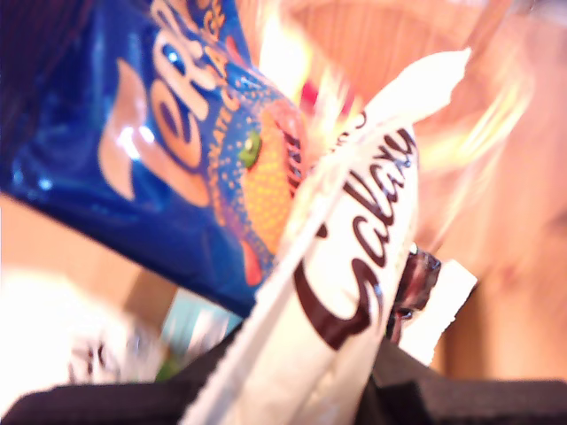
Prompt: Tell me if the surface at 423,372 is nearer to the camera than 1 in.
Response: no

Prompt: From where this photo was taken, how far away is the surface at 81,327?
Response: 8.8 in

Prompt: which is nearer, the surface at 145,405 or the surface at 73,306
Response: the surface at 145,405

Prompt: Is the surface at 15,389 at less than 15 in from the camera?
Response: yes

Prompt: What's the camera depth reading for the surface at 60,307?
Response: 9.0 in

